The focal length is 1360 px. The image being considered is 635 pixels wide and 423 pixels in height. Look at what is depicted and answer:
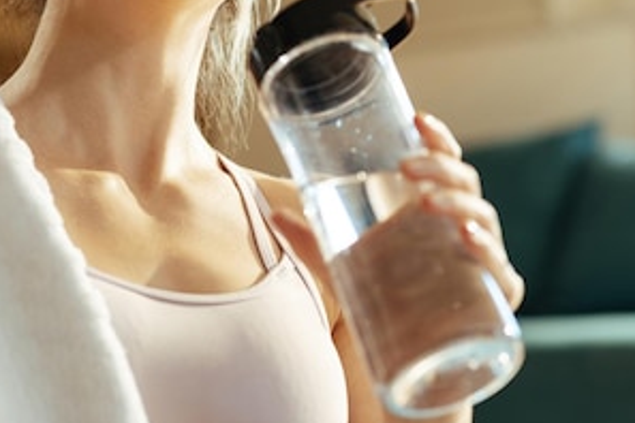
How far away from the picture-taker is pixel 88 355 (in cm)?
71

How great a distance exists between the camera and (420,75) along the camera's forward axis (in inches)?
157

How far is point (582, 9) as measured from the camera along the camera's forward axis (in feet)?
12.7

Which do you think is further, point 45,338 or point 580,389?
point 580,389

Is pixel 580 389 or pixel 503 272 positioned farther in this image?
pixel 580 389

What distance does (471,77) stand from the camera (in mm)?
3917

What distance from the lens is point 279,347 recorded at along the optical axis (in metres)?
0.86

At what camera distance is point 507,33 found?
389cm

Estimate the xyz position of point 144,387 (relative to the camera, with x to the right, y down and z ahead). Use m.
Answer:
(-0.10, 0.10, 0.80)

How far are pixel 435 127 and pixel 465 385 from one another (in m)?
0.13

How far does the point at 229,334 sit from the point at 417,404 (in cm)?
18

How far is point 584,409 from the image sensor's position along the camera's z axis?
7.83 feet

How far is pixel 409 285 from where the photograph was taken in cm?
67

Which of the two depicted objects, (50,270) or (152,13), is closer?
(50,270)

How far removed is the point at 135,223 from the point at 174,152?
0.10 meters

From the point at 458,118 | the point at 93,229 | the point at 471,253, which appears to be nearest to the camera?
the point at 471,253

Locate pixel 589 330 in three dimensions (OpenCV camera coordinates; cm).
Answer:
(49, 21, 250)

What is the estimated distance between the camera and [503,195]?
3.19 m

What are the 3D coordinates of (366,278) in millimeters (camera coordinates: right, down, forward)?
(25, 34, 688)

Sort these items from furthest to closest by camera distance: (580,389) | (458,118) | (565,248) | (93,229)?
(458,118) → (565,248) → (580,389) → (93,229)

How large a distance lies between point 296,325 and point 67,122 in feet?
0.74

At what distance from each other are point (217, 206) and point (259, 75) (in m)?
0.26

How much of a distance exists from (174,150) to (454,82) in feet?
9.83
